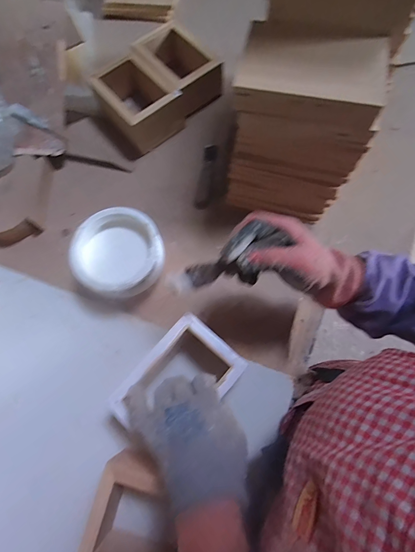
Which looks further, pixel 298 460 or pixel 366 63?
pixel 366 63

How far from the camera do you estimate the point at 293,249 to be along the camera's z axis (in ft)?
1.02

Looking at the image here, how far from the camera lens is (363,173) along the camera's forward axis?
0.55 meters

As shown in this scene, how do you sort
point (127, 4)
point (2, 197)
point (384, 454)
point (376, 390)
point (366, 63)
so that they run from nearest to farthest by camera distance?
point (384, 454)
point (376, 390)
point (366, 63)
point (2, 197)
point (127, 4)

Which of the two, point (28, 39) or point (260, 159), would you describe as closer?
point (260, 159)

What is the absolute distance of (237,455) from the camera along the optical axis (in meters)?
0.30

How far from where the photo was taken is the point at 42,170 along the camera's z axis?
21.17 inches

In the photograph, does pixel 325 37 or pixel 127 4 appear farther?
pixel 127 4

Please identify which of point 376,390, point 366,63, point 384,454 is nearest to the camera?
point 384,454

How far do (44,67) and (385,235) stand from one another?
2.151 feet

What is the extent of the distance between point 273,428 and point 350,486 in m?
0.21

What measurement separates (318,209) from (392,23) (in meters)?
0.22

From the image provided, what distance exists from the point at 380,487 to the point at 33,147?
643mm

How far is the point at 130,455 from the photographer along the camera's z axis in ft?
1.17

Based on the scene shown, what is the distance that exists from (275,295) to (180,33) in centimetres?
51.5

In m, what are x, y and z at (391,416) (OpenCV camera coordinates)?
(0.132, 0.101, 0.221)

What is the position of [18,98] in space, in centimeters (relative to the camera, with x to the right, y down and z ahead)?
(-32.1, -30.2, 52.4)

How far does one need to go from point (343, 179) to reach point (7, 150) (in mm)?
538

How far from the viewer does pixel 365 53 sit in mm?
317

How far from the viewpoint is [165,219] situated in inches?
21.61

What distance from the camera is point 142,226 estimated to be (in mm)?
448

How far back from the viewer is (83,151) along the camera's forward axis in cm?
57.6

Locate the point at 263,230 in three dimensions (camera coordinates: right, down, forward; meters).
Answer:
(0.058, -0.047, 0.322)
